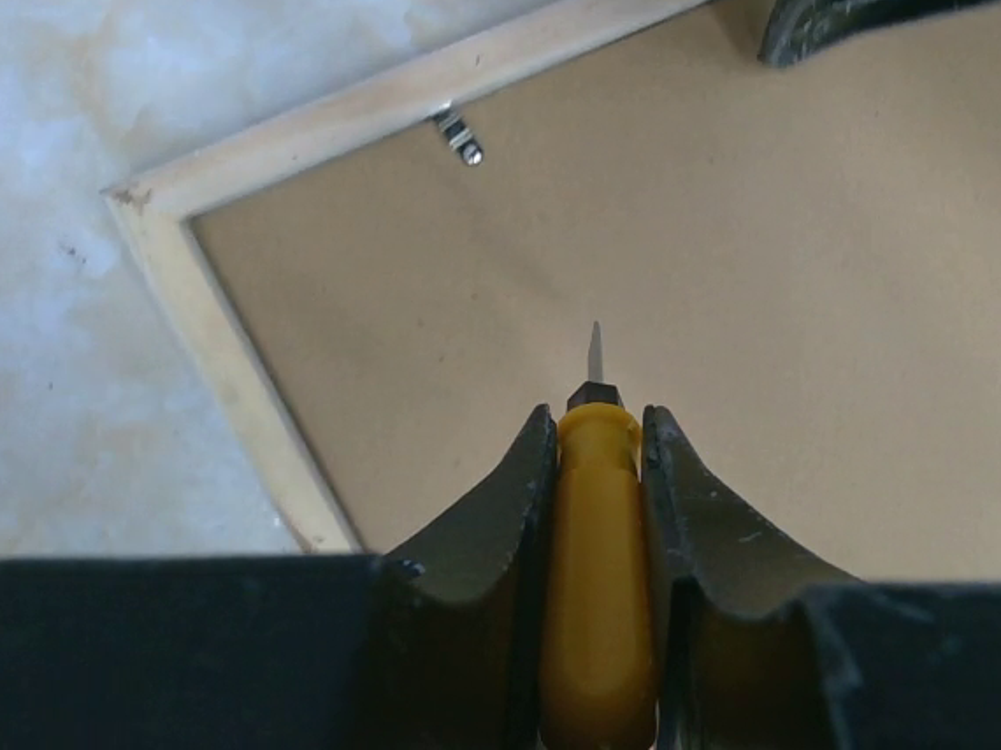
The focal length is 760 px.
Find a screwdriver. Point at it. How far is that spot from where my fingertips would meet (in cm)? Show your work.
Where the fingertips would meet: at (606, 427), depth ≈ 14.9 cm
Screwdriver: at (596, 626), depth ≈ 8.9 cm
Ahead = object depth - fingertip depth = 8.9 - 14.9 = -6.0 cm
Right of the fingertips ≈ -0.1 cm
Down from the fingertips ≈ 1.6 cm
Straight-line distance = sqrt(ahead^2 + right^2 + down^2) = sqrt((-6.0)^2 + (-0.1)^2 + 1.6^2) = 6.2 cm
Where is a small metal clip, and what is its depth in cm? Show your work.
Position in the image: (452, 125)
Edges: (443, 111), (476, 164)
Span in pixels = sqrt((476 - 443)^2 + (164 - 111)^2) = 62 px
Actual span ≈ 1.9 cm
Distance from the camera = focal length * actual span / span in pixels = 760 * 1.9 / 62 = 23.3 cm
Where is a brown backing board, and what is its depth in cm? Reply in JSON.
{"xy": [947, 257], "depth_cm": 27.6}
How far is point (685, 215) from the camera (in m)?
0.258
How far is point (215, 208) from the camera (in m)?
0.228
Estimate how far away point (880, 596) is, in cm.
3.7
